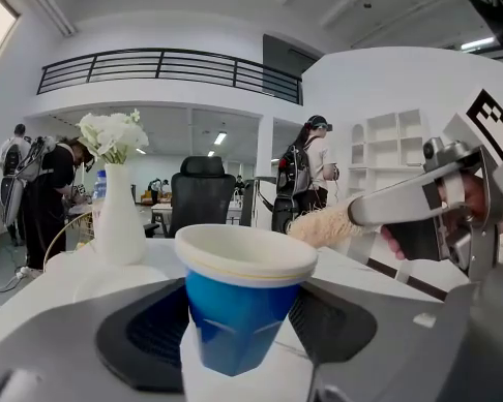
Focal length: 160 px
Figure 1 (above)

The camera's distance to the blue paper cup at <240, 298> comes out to 2.0 inches.
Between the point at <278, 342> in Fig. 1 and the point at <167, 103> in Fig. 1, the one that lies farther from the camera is the point at <167, 103> in Fig. 1.
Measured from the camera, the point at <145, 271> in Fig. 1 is 9.0 inches away.
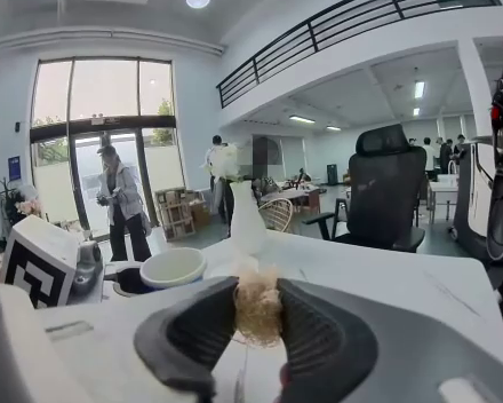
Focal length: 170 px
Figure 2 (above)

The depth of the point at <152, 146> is 146.2 inches.
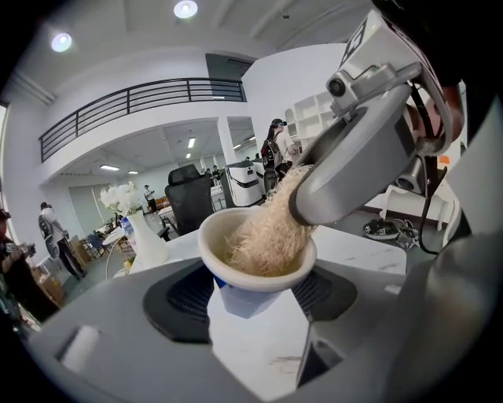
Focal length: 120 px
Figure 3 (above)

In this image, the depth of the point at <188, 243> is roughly 18.0 inches.
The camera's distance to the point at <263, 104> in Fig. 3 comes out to 94.8 inches.
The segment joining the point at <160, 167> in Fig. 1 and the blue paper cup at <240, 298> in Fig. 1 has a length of 255.7 inches.
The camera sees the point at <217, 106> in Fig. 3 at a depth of 96.1 inches.
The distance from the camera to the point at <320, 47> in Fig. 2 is 87.2 inches.
